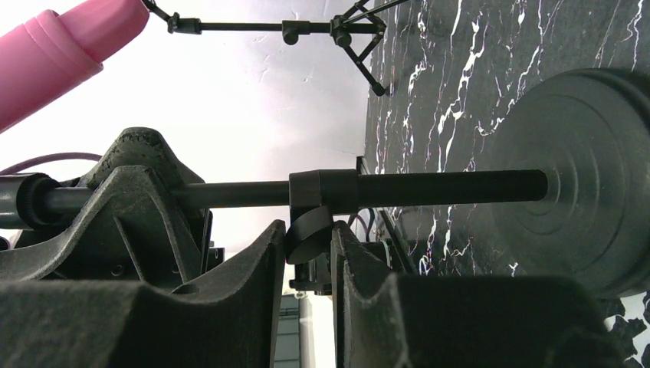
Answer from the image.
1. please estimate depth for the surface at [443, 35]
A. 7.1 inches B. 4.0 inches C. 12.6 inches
C
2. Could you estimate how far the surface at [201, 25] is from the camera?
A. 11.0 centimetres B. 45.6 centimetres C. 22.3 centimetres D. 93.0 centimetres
B
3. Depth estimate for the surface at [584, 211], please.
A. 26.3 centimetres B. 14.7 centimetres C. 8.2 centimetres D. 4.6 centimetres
B
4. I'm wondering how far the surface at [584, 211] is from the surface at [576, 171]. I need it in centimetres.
1.8 centimetres.
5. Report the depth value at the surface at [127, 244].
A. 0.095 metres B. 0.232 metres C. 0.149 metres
C
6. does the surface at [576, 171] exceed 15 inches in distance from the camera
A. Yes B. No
B
